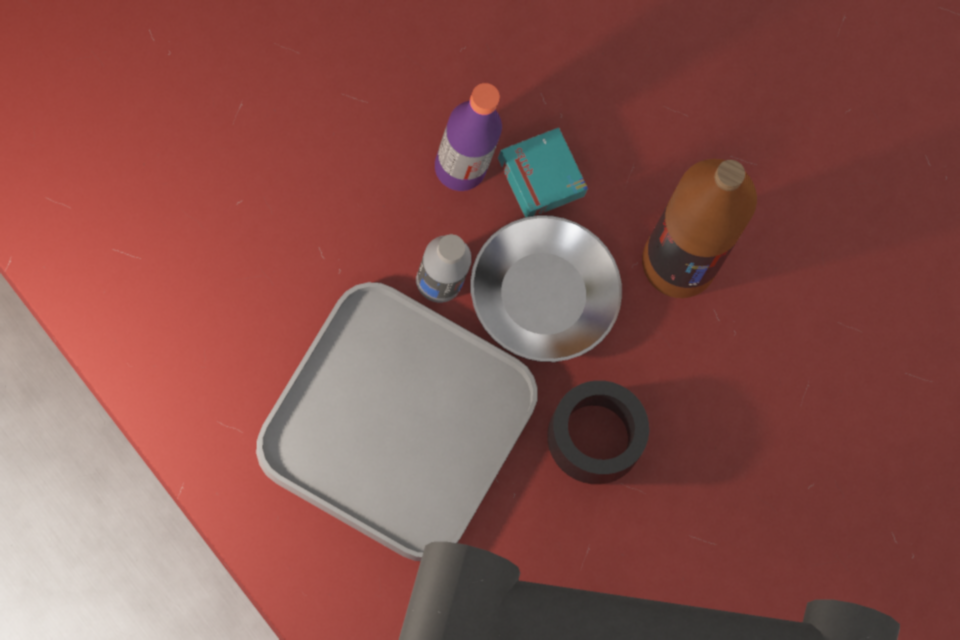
The estimated depth of the bottle located at (x=443, y=268) from the camera is 3.92 m.
The actual distance between the surface at (x=473, y=487) and the box located at (x=542, y=173) is close to 0.38 m.
The plate located at (x=546, y=288) appears at a camera distance of 4.03 m.
The distance of the plate located at (x=546, y=288) from the bottle located at (x=443, y=268) is about 0.16 m.
The camera depth at the box located at (x=542, y=173) is 4.05 m.
